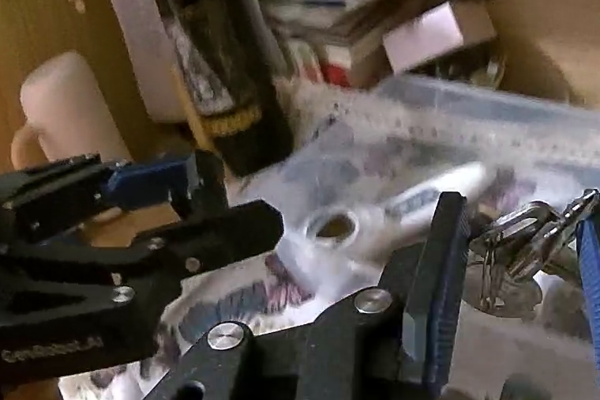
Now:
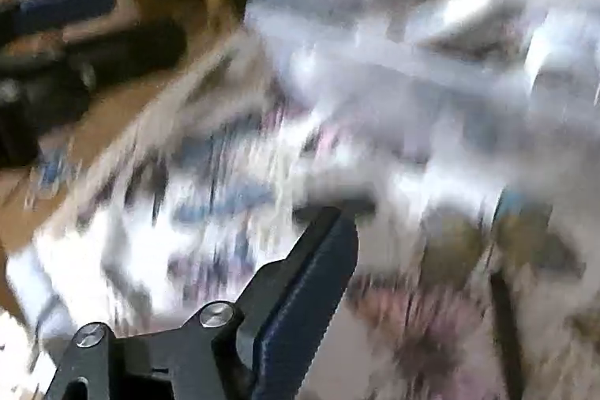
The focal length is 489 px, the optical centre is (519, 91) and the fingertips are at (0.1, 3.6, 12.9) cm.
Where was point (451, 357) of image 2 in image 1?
out of view
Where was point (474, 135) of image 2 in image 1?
[477, 329]
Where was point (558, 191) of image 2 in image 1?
[557, 378]
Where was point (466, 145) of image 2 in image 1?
[469, 338]
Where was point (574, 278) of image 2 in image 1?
out of view
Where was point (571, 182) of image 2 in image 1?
[568, 369]
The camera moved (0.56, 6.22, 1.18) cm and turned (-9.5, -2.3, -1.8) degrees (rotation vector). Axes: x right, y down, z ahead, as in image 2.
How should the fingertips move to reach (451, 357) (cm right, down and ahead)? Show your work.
Same point in image 1: out of view, so can't triangulate
Depth ≈ 16.9 cm
Right of the camera ≈ -2.6 cm
Down from the camera ≈ 10.3 cm
Offset = (right, down, depth) − fingertips = (-2.6, 10.3, 16.9) − (0.1, 3.6, 12.9) = (-2.7, 6.7, 4.0) cm
Between the fingers? no
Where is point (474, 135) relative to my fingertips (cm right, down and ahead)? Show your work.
Same point in image 1: (477, 329)
Lens distortion: too large to triangulate
Depth ≈ 20.9 cm
Right of the camera = (x − centre x) × depth / focal length = (474 − 519) × 20.9 / 489 = -1.9 cm
Down from the camera = (y − centre y) × depth / focal length = (135 − 91) × 20.9 / 489 = 1.9 cm
Offset = (right, down, depth) − fingertips = (-1.9, 1.9, 20.9) − (0.1, 3.6, 12.9) = (-2.0, -1.7, 8.0) cm
Between the fingers? no
